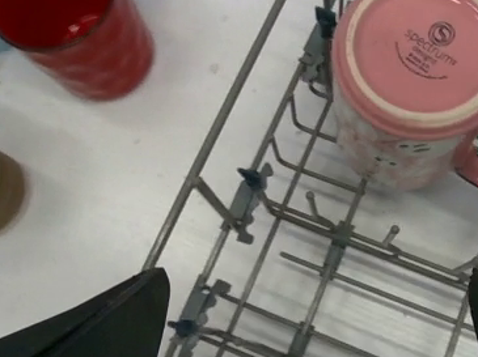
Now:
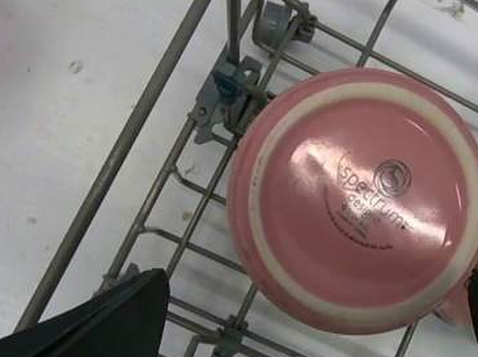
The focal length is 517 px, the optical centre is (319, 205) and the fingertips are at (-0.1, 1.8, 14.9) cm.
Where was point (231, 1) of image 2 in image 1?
out of view
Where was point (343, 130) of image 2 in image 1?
[404, 7]
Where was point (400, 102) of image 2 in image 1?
out of view
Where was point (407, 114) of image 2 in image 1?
out of view
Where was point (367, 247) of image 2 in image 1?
[429, 78]
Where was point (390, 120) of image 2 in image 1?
out of view
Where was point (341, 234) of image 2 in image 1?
[410, 71]
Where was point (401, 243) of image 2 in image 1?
[452, 74]
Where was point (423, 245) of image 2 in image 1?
[468, 74]
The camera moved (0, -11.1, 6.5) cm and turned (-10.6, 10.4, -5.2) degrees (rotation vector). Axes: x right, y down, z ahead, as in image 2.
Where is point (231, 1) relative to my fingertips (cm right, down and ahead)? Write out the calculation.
Match in image 1: out of view, so can't triangulate
Depth ≈ 17.5 cm
Right of the camera = (x − centre x) × depth / focal length = (231 − 319) × 17.5 / 517 = -3.0 cm
Down from the camera = (y − centre y) × depth / focal length = (1 − 205) × 17.5 / 517 = -6.9 cm
Offset = (right, down, depth) − fingertips = (-3.0, -6.9, 17.5) − (-0.1, 1.8, 14.9) = (-2.9, -8.7, 2.6) cm
Is that point where the fingertips would close? no
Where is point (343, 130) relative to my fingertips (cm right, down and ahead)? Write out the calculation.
Match in image 1: (404, 7)
Lens distortion: small
Without the rotation = (404, 7) rotated by (10.6, -10.4, 5.2) degrees = (336, -103)
Disparity in y = -103 − 130 = -233 px
Pixels from centre = -103 − 205 = -308 px
Depth = (focal length × move down − pixels from centre × move ahead) / disparity = (517 × (-11.1) − (-308) × 6.5) / (-233) = (-5738.7 − (-2002)) / (-233) = -3736.7 / (-233) = 16.0 cm
Right of the camera = (x − centre x) × depth / focal length = (343 − 319) × 16.0 / 517 = 0.7 cm
Down from the camera = (y − centre y) × depth / focal length = (130 − 205) × 16.0 / 517 = -2.3 cm
Offset = (right, down, depth) − fingertips = (0.7, -2.3, 16.0) − (-0.1, 1.8, 14.9) = (0.8, -4.1, 1.1) cm
Is that point where the fingertips would close? no
